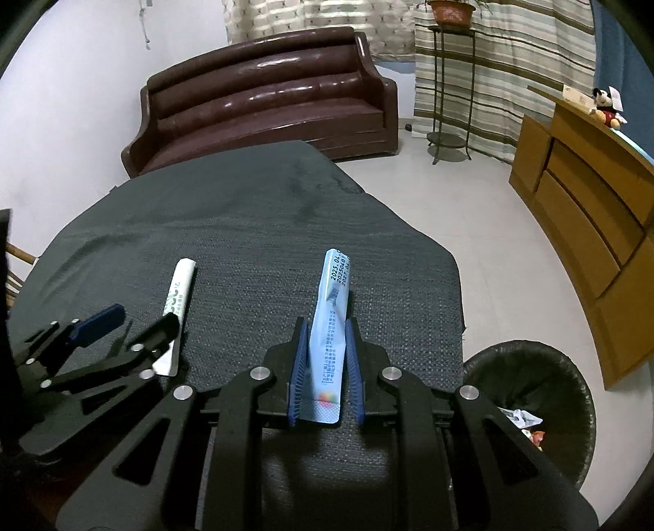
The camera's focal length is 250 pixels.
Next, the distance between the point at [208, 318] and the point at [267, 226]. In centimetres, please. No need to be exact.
~10 cm
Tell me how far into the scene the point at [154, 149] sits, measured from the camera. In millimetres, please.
~1438 mm
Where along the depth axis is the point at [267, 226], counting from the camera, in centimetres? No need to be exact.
~23 cm
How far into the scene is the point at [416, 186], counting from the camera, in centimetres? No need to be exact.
~131 cm
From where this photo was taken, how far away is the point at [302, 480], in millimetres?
~91 mm
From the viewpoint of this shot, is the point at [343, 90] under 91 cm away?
No
